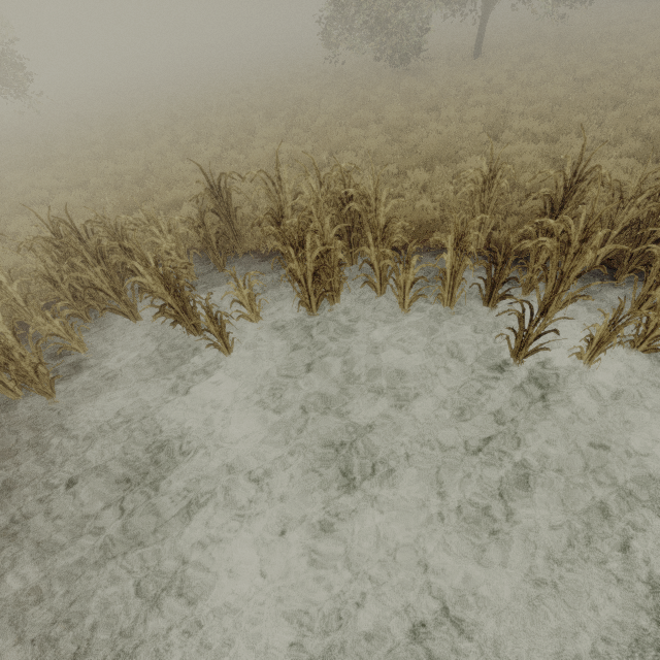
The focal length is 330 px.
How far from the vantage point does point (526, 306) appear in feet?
17.2

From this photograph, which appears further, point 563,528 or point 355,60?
point 355,60

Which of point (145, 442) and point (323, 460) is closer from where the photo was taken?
point (323, 460)

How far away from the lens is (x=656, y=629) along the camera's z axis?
9.03ft

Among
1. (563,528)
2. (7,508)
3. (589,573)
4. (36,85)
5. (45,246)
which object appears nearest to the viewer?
(589,573)

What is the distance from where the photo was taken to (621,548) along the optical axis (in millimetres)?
3129

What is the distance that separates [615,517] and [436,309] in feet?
10.8

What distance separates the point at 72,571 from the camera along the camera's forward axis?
3492 mm

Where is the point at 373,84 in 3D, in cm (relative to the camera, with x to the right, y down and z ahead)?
(227, -1276, 1712)

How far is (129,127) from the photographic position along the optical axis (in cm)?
1720

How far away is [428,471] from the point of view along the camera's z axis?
382cm

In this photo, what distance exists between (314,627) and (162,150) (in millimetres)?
15717

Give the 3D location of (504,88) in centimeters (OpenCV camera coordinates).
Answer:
(699, -967, 1320)

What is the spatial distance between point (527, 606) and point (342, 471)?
6.69 ft

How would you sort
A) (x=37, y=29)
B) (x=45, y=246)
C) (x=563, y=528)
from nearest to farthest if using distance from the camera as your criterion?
(x=563, y=528) < (x=45, y=246) < (x=37, y=29)

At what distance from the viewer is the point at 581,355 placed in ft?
13.8

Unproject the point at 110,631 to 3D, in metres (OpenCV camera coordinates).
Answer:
(-2.07, 2.85, 3.12)

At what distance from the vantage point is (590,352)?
4184 mm

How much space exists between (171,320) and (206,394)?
2.05m

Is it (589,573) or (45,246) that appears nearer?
(589,573)

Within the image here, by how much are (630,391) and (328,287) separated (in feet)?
14.0

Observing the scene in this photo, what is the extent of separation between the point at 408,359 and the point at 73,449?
15.9 feet
